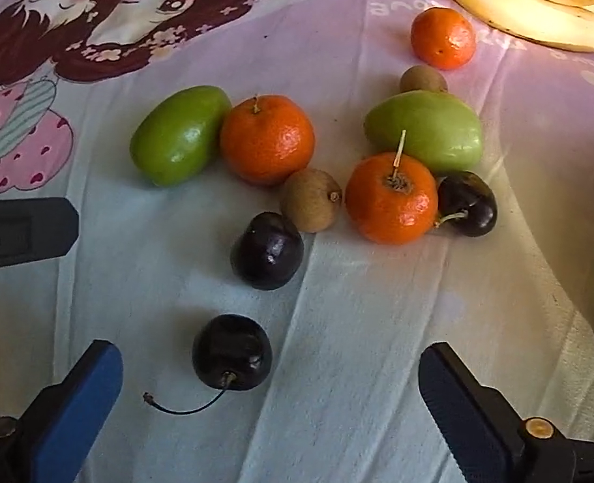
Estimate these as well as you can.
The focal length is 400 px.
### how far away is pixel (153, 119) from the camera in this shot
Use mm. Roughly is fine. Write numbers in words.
One hundred sixty-three millimetres

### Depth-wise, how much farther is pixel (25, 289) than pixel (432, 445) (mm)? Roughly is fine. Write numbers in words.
Thirty-five millimetres

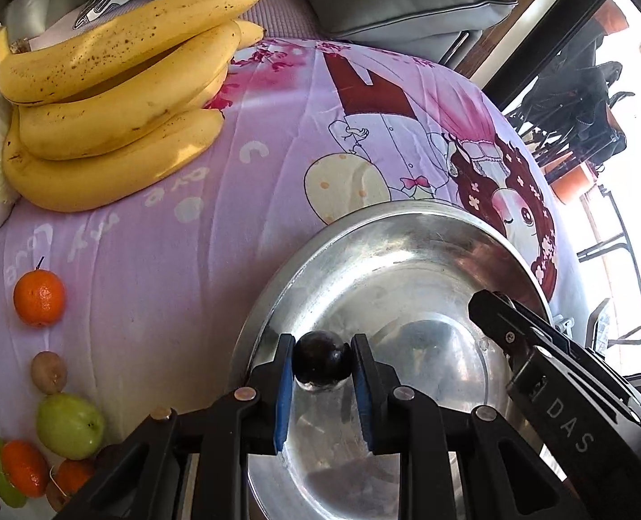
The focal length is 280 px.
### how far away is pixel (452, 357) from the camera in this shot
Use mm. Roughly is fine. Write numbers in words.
One hundred sixty-two millimetres

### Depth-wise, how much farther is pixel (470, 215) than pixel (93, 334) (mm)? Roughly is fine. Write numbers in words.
Fifty millimetres

